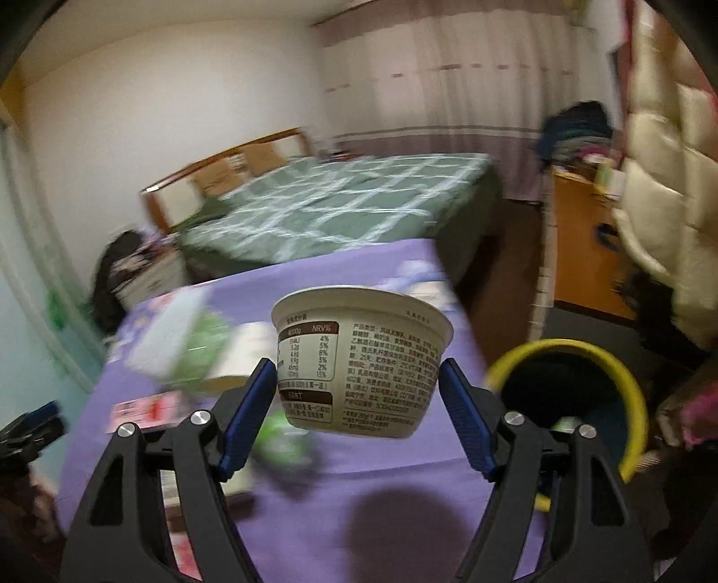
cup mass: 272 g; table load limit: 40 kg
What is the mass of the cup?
The cup has a mass of 272 g.
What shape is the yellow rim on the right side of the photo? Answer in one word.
Round
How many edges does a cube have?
Twelve edges
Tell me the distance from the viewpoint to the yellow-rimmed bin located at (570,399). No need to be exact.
The yellow-rimmed bin located at (570,399) sits about 31 centimeters away.
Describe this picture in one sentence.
A two-fingered gripper holds a white cup with printed labels above a purple-covered table in a bedroom.
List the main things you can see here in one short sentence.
There is a printed cup, a purple-covered table with blurry items on it, a bed, curtains, a yellow-rimmed bin and a wooden-topped desk.
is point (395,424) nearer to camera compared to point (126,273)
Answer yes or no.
Yes
